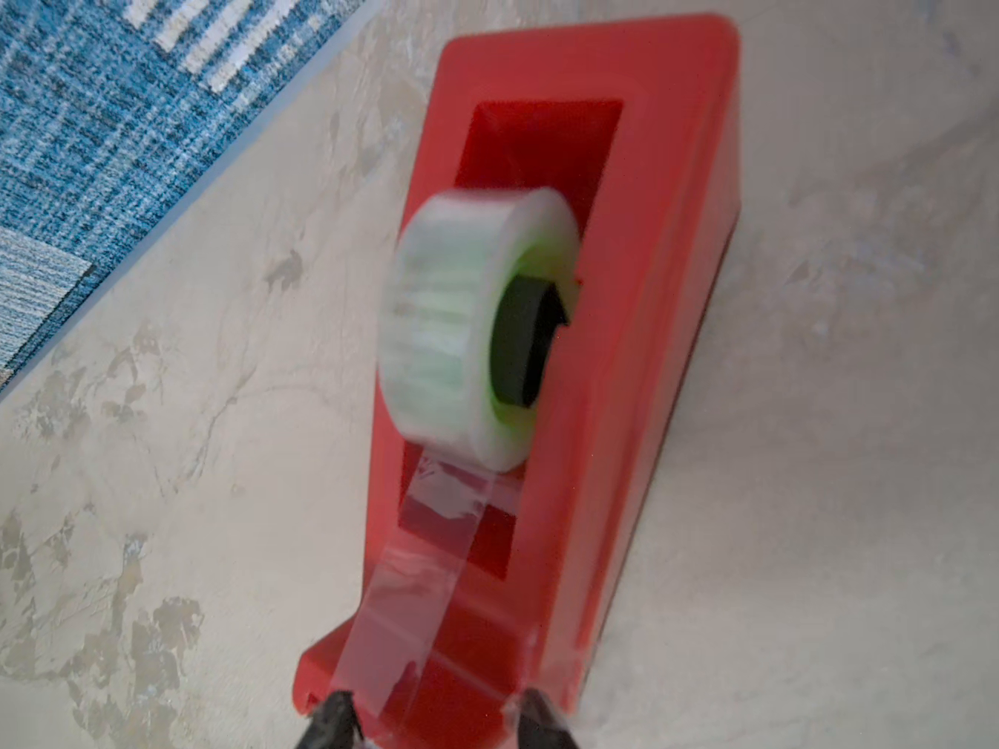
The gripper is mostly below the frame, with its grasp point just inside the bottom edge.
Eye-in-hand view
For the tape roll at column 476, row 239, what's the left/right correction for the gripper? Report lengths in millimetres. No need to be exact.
right 6
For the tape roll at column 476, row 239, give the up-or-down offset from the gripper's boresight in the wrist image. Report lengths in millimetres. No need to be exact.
up 78
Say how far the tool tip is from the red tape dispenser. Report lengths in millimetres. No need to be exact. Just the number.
65
